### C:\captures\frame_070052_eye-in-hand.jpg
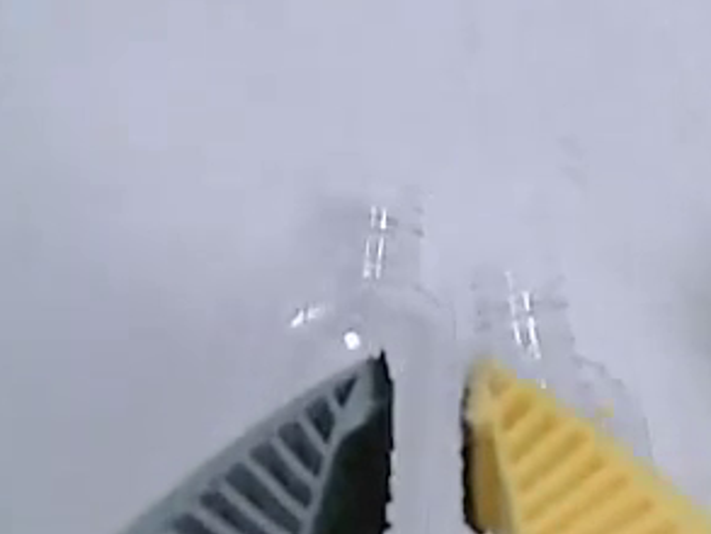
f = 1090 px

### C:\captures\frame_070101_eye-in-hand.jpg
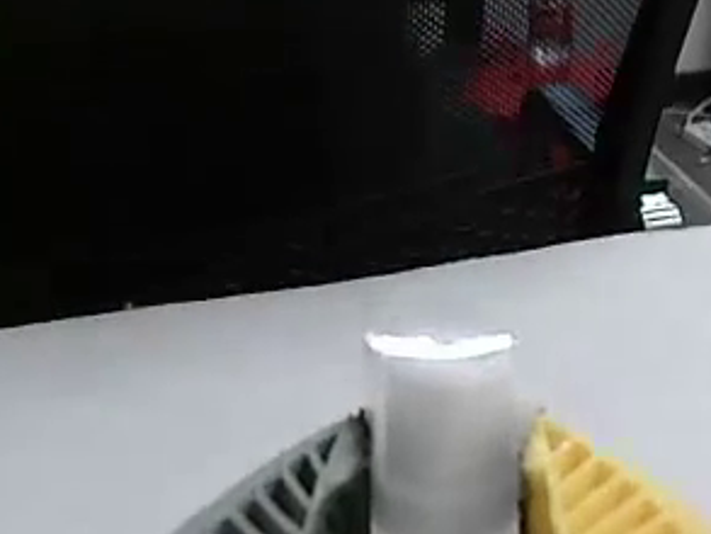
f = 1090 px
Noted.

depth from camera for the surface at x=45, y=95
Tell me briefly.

Close to 0.524 m.

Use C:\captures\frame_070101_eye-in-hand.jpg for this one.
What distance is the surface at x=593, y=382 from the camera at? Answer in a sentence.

I'd estimate 0.393 m.

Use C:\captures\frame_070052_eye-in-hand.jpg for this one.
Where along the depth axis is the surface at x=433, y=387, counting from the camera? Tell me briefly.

Around 0.254 m.

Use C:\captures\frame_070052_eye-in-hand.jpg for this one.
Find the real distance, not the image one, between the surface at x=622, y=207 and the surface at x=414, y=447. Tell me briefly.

Close to 0.075 m.

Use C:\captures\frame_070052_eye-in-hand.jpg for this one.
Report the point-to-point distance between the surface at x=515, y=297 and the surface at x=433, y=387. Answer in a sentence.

They're about 0.029 m apart.

